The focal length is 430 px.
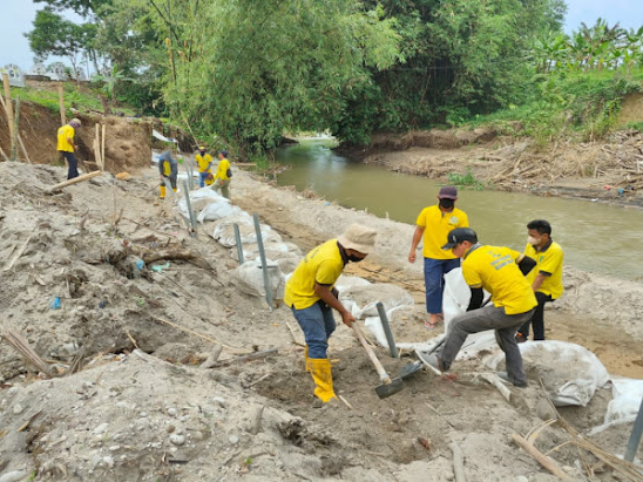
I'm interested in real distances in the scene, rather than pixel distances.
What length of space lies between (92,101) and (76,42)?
1201cm

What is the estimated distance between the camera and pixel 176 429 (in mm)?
2142

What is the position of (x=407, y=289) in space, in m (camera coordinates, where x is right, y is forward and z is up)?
(1.32, 6.65, -0.74)

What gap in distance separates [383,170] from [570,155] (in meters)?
7.50

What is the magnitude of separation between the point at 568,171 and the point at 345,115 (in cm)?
1090

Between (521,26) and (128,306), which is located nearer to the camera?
(128,306)

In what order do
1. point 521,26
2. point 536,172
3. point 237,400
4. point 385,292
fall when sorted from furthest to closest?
point 521,26, point 536,172, point 385,292, point 237,400

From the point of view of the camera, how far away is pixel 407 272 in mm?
7353

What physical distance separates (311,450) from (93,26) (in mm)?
33487

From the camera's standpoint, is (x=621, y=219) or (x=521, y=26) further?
(x=521, y=26)

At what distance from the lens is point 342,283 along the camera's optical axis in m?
5.79

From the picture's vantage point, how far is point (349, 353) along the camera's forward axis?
12.4 ft

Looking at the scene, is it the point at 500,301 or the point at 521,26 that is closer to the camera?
the point at 500,301

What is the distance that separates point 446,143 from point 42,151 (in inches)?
615

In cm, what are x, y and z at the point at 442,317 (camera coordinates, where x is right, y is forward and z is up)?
(141, 507, -89)

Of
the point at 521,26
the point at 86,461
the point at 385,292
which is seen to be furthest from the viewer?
the point at 521,26

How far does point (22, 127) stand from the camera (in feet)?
35.6

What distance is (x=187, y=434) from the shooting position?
213 cm

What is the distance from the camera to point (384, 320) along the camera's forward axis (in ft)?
12.5

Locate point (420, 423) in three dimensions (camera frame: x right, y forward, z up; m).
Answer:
(0.66, 2.92, -1.23)

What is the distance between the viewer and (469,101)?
22177 millimetres

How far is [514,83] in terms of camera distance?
23.0 meters

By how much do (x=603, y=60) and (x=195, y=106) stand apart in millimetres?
18270
